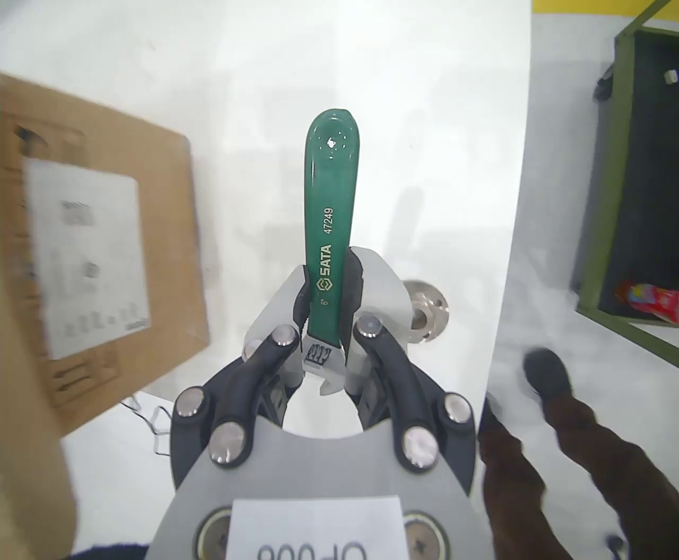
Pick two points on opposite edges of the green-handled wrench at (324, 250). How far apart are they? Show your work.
Physical size ≈ 12.9 cm
Endpoints: (316, 373), (335, 109)
Apparent size = √((335 - 316)² + (373 - 109)²) = 265 px
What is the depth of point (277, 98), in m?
0.230
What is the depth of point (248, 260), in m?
0.267
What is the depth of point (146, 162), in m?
0.229
